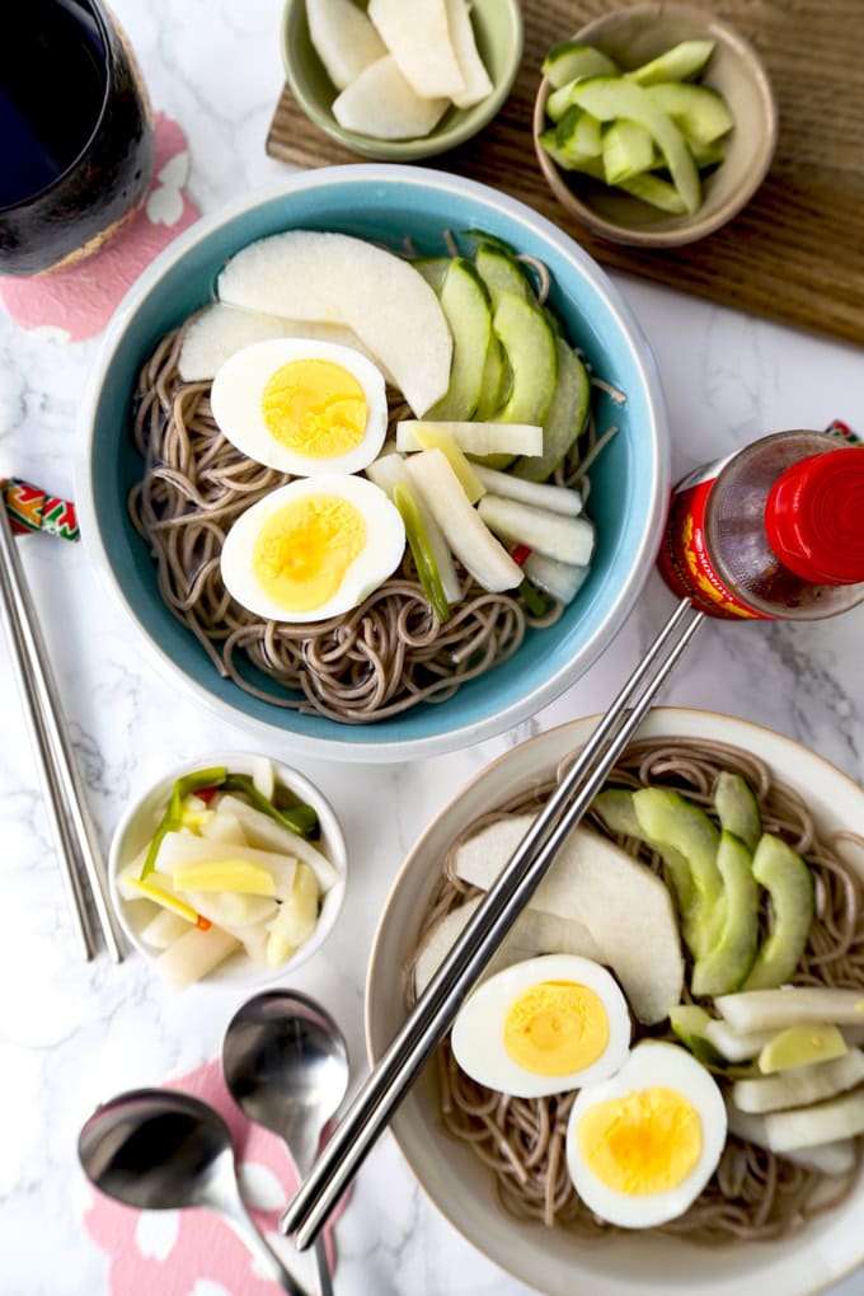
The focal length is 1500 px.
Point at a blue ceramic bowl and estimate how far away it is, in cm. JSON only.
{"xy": [610, 480], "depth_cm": 49.6}
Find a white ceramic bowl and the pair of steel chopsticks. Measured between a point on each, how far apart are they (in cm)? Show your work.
White ceramic bowl: at (144, 832), depth ~ 50.8 cm
Pair of steel chopsticks: at (482, 935), depth ~ 47.7 cm
Gap in the image plane ~ 11.7 cm
Depth gap = 50.8 - 47.7 = 3.1 cm
Total distance = sqrt(gap in the image plane**2 + depth gap**2) = sqrt(11.7**2 + 3.1**2) = 12.1 cm
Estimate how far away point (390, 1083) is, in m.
0.469
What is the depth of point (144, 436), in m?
0.508
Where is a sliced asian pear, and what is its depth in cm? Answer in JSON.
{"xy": [350, 303], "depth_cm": 48.3}
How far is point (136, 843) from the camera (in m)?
0.505
